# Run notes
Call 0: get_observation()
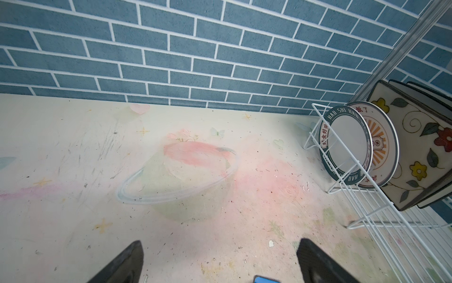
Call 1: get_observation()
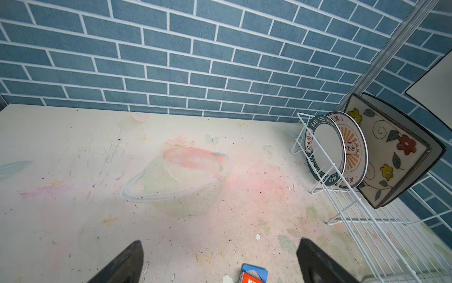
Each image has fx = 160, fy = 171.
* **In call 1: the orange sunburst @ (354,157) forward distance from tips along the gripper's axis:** 27 cm
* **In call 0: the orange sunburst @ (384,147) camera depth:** 33 cm
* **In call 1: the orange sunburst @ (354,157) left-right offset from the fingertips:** right 33 cm
